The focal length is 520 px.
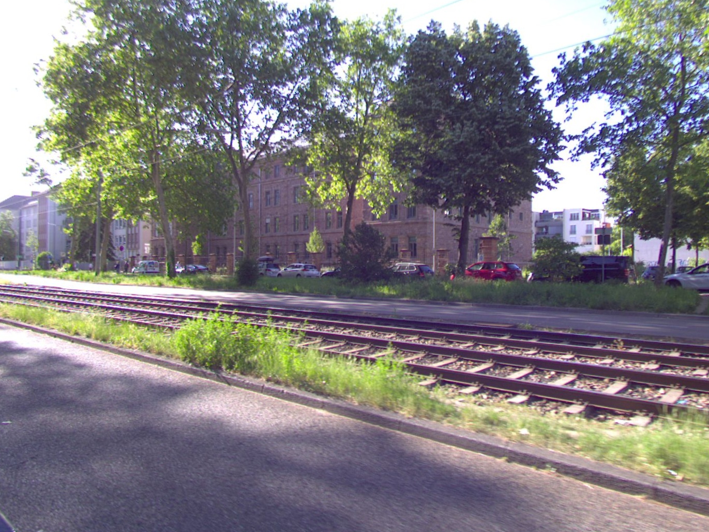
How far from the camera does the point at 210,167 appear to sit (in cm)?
3772

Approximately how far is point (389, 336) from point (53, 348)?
651 centimetres

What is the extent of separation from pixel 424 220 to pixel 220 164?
62.1 feet

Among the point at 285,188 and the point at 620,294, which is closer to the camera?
the point at 620,294

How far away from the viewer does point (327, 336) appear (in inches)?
474

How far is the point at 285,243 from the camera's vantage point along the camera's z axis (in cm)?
7208

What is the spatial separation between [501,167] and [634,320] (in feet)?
42.5

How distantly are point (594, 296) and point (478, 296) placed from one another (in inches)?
171

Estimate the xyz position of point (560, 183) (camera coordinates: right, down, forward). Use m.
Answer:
(11.43, -4.44, 27.71)

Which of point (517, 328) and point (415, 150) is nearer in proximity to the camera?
point (517, 328)

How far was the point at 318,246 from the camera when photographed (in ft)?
194

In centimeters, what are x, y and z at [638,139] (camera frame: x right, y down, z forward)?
(1227, -531, 2136)

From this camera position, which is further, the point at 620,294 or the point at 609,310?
the point at 620,294

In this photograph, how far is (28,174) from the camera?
69.5m

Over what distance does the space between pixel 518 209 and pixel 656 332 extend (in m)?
15.4

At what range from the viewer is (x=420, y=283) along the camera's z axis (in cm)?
2580

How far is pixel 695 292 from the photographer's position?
64.4 ft

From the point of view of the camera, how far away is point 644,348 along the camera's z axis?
910cm

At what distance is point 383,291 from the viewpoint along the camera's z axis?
2626 cm

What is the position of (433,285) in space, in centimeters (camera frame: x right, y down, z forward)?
(367, 89, 2367)

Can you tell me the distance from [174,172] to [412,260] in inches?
886

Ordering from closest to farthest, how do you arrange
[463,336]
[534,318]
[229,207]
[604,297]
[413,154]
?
[463,336]
[534,318]
[604,297]
[413,154]
[229,207]

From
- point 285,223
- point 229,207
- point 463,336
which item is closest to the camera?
point 463,336
